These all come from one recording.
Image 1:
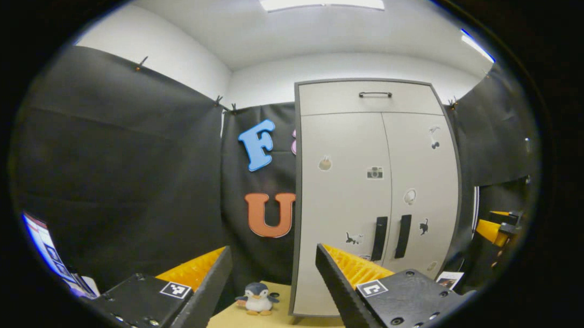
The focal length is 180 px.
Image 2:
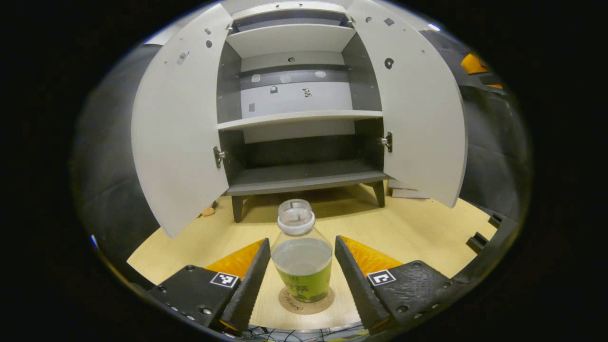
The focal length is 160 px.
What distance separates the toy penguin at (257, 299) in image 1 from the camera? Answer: 47.9 cm
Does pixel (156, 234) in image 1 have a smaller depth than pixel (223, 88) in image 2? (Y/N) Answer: N
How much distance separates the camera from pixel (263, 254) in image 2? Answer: 11.2 cm
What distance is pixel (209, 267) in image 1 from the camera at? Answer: 9.3 cm
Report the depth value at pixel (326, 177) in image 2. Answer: 40.4 cm
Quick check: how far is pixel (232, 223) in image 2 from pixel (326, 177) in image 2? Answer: 33.2 cm
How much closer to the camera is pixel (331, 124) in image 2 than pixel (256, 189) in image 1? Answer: 40.3 cm
